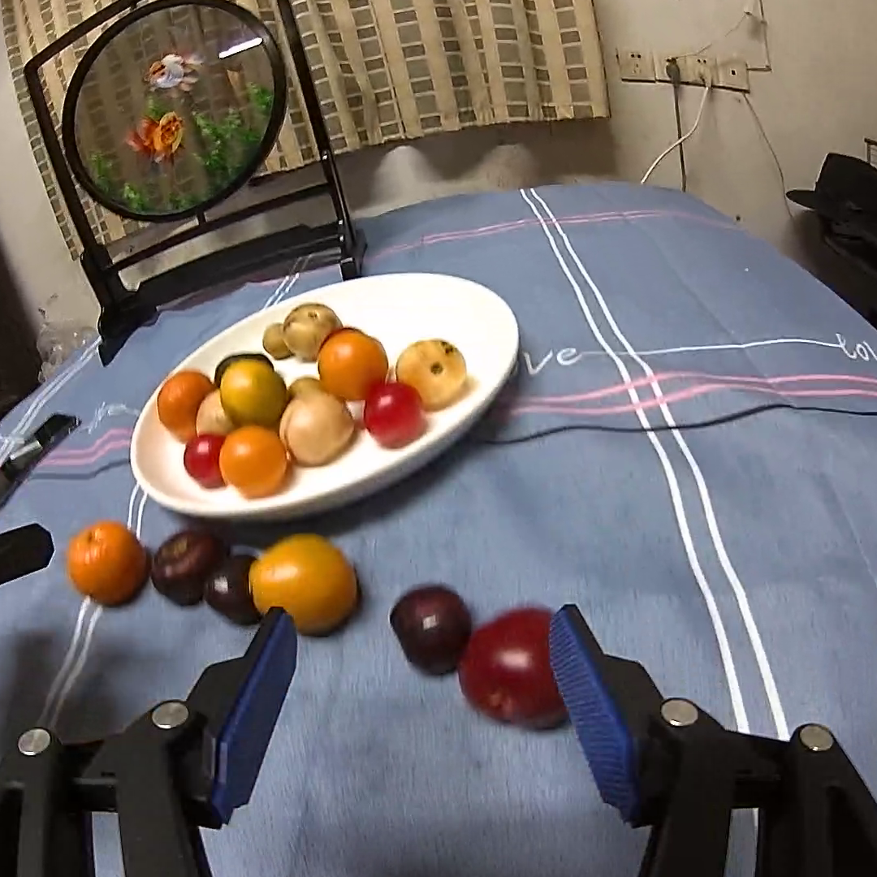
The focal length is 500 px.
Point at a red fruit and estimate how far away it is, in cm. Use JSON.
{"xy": [512, 667], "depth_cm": 13.6}
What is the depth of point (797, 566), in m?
0.16
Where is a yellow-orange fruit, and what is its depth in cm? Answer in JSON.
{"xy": [304, 582], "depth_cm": 17.7}
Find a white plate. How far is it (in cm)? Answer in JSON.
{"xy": [482, 349], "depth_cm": 29.4}
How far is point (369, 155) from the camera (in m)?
0.97
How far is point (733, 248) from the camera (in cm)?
36.8
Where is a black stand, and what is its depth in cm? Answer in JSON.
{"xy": [174, 122], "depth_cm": 40.5}
